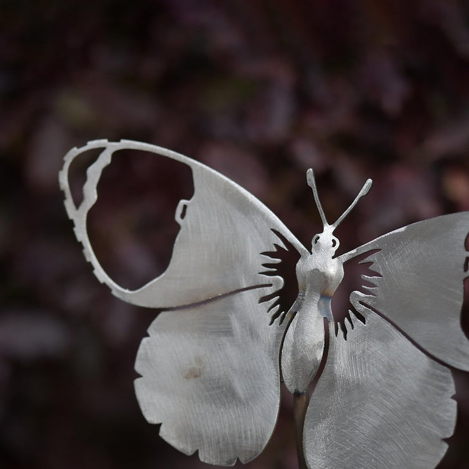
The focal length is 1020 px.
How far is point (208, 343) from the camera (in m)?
0.234
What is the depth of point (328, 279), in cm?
22.6
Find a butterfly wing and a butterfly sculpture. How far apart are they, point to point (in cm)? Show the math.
Butterfly wing: at (205, 314), depth: about 23.5 cm
Butterfly sculpture: at (274, 345), depth: about 23.4 cm
Difference across the image: about 1.7 cm
Depth difference = 23.5 - 23.4 = 0.1 cm
Straight-line distance = sqrt(difference across the image^2 + depth difference^2) = sqrt(1.7^2 + 0.1^2) = 1.7 cm
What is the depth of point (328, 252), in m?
0.228
